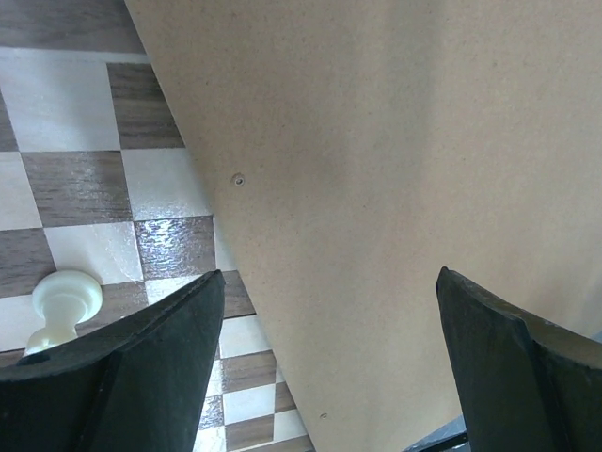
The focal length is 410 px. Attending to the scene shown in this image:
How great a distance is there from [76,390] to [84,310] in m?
0.12

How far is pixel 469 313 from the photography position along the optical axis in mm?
110

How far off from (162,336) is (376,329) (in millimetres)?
174

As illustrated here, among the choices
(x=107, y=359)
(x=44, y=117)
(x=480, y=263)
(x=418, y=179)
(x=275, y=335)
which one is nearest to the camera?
(x=107, y=359)

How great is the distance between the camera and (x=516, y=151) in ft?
0.69

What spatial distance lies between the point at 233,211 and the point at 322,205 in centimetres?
4.0

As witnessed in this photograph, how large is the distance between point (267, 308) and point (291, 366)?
0.163 ft

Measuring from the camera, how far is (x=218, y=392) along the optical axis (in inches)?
9.27

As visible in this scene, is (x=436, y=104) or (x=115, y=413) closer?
(x=115, y=413)

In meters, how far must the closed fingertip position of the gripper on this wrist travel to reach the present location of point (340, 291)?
0.07

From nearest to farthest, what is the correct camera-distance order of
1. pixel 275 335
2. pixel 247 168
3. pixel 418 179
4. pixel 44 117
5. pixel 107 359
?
pixel 107 359
pixel 44 117
pixel 247 168
pixel 418 179
pixel 275 335

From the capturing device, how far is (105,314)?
0.19 m

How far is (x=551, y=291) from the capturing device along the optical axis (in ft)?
0.99

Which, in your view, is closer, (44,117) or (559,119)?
(44,117)

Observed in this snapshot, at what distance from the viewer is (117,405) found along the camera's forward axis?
0.255 feet

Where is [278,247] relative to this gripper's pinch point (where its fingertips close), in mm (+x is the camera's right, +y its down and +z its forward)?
(-21, -9, 44)

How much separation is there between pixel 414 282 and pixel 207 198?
132mm

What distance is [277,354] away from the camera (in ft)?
0.75

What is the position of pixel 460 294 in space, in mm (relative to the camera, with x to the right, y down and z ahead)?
(48, 21, 119)

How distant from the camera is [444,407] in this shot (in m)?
0.33

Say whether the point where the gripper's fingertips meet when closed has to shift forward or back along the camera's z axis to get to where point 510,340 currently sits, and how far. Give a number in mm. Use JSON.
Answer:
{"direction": "back", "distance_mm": 65}

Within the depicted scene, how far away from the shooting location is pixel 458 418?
38.0 cm

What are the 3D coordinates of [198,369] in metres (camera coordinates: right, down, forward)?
(-0.030, 0.042, 0.121)

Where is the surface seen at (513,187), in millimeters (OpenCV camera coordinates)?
(123, -22, 225)

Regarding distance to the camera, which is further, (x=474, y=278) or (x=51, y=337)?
(x=474, y=278)

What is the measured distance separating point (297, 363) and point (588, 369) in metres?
0.19

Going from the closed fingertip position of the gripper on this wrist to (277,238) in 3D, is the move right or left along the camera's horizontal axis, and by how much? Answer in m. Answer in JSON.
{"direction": "left", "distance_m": 0.022}
